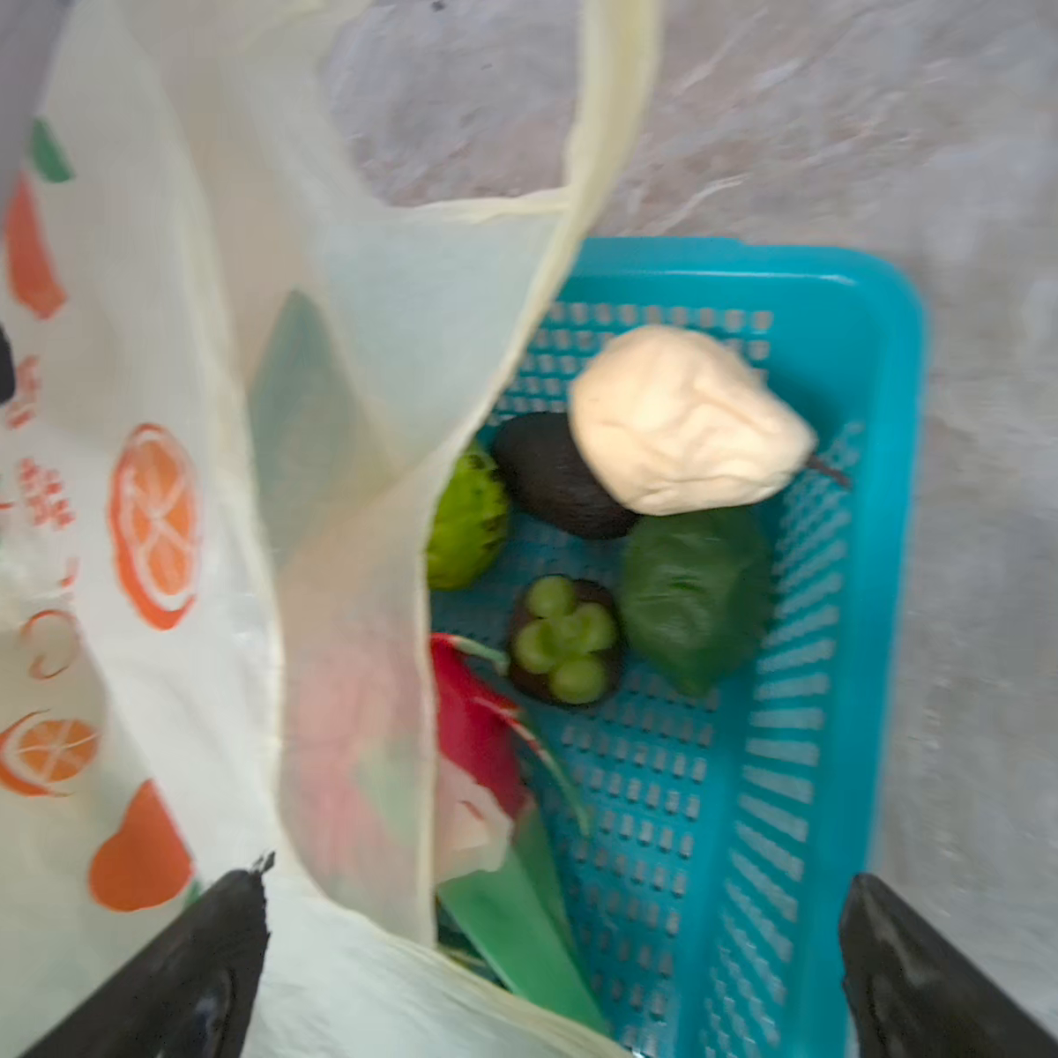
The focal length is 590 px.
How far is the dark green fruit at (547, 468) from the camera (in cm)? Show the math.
Actual size ~ 7.0 cm
Endpoints: (512, 418), (596, 539)
Size in pixels = sqrt((596 - 512)**2 + (539 - 418)**2) = 147 px
Distance from the camera = focal length * actual size / size in pixels = 590 * 7.0 / 147 = 28.1 cm
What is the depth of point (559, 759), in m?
0.279
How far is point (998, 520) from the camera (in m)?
0.263
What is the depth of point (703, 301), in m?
0.234
